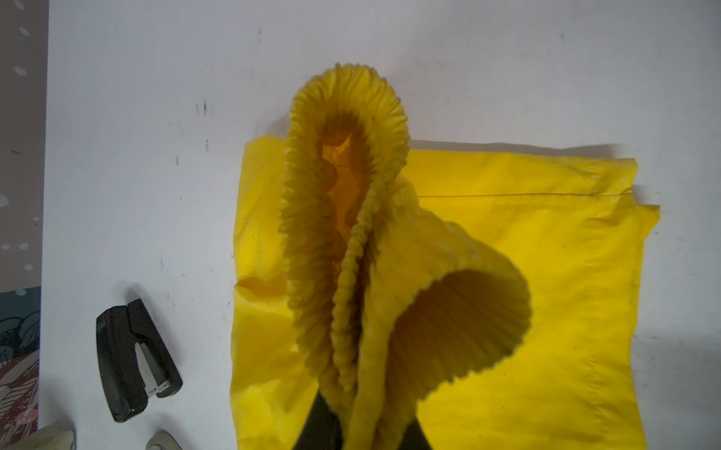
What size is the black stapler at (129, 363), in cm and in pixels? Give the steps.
True span ≈ 9.3 cm
Opposite edges: (104, 311), (147, 398)
Span in the image = √((147 - 104)² + (398 - 311)²) = 97 px
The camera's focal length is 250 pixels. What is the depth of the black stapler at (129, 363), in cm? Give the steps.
Distance = focal length · true span / span in the image = 250 · 9.3 / 97 = 24.0 cm
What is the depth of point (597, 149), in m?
0.191
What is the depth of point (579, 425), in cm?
18.6
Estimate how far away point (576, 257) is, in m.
0.186
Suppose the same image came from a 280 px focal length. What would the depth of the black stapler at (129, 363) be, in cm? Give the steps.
Distance = focal length · true span / span in the image = 280 · 9.3 / 97 = 26.8 cm
